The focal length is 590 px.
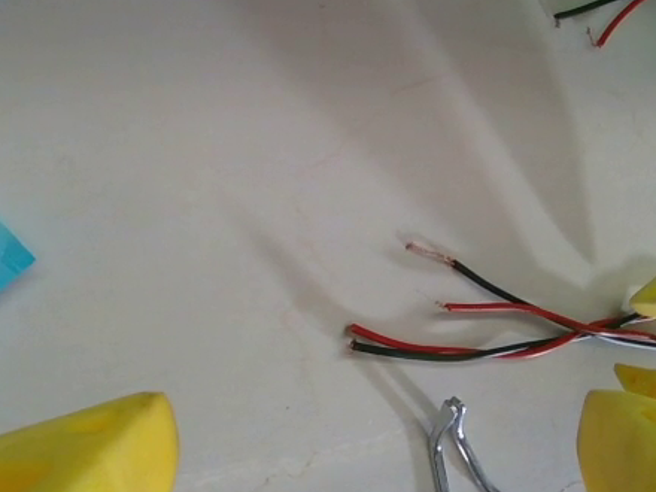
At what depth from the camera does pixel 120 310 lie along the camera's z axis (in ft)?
0.656

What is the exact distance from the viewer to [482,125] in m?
0.245

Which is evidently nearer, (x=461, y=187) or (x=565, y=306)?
(x=461, y=187)

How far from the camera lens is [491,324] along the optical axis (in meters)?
0.250

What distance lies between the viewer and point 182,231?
205 mm

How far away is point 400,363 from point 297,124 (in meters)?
0.102

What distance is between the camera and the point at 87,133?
0.635 ft

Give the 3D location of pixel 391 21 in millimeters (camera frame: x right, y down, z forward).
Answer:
(25, -90, 228)

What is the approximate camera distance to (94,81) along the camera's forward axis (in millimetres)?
193

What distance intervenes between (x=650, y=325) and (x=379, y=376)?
14.7 cm

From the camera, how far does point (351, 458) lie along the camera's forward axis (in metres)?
0.231

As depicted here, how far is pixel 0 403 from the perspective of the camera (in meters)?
0.190

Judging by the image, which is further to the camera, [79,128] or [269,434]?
[269,434]

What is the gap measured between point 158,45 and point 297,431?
0.481ft

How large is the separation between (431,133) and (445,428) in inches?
4.76

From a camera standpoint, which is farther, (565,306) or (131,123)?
(565,306)

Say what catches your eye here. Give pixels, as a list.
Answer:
- cables (524, 348)

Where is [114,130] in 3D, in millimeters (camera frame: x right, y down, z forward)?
(-70, -38, 196)
